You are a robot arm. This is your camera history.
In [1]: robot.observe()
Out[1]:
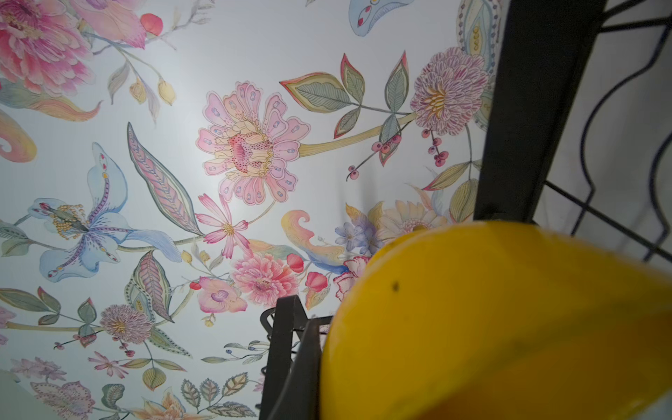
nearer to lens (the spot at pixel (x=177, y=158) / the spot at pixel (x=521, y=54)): the spot at pixel (x=521, y=54)
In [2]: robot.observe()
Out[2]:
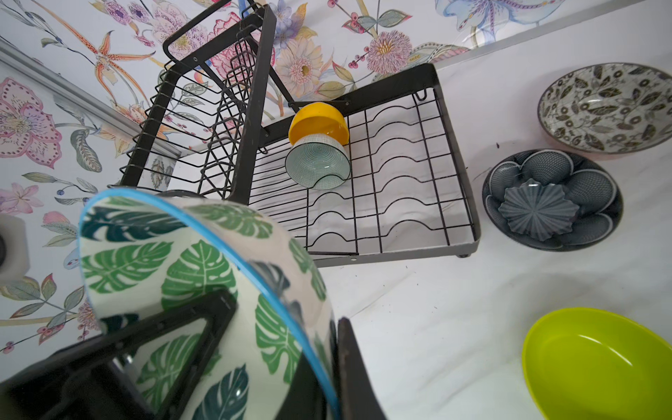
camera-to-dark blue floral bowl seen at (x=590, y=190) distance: 0.254 metres
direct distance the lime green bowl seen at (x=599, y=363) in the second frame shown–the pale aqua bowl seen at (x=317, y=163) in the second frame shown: 0.405 metres
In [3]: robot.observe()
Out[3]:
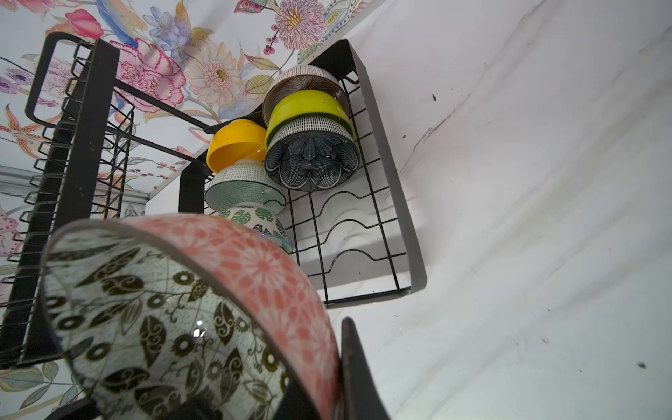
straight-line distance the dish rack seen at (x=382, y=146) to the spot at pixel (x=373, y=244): 0.105 metres
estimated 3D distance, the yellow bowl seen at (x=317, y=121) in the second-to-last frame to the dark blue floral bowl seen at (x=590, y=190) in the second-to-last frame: 0.351 metres
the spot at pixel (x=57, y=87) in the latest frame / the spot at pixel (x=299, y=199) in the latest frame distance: 0.496 metres
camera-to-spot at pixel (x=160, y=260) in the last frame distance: 0.107 metres
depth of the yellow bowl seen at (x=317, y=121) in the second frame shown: 0.396 metres
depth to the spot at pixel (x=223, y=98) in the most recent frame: 0.516 metres
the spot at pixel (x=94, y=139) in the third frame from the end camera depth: 0.298 metres
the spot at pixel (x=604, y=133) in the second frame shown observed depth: 0.294 metres
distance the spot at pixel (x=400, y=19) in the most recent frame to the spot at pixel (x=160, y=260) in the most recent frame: 0.386 metres
